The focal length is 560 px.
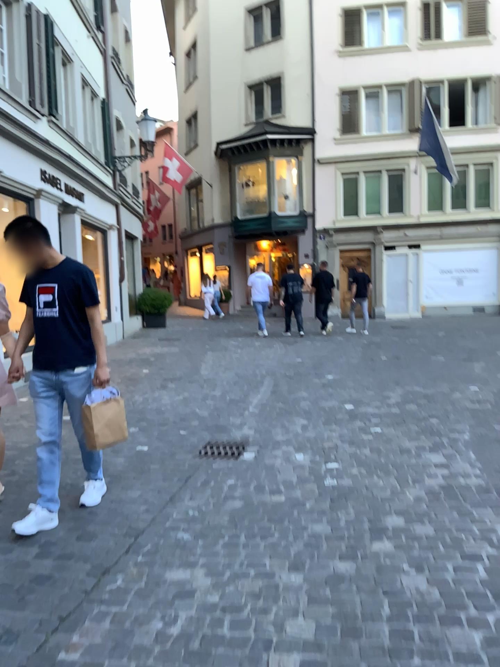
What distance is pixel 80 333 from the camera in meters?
3.16

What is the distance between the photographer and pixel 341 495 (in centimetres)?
337

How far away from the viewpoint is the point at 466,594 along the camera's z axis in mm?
2260

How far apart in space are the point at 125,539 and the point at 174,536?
0.26 meters

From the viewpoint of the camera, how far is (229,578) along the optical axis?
247 centimetres

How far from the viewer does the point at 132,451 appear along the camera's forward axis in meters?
4.47

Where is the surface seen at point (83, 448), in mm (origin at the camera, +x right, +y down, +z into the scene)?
(-940, 692, 3164)

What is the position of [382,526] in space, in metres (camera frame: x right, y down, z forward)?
(0.70, 1.04, 2.91)

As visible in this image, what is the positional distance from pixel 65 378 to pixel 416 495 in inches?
85.1

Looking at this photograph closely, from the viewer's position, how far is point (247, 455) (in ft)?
14.1

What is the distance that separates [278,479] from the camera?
372 centimetres

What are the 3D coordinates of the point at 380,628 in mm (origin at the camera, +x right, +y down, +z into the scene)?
(481, 1104, 2041)

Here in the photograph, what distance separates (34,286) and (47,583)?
1.57 m

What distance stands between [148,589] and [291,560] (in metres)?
0.66

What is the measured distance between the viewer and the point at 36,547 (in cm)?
281

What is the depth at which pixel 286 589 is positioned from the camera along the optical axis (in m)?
2.36
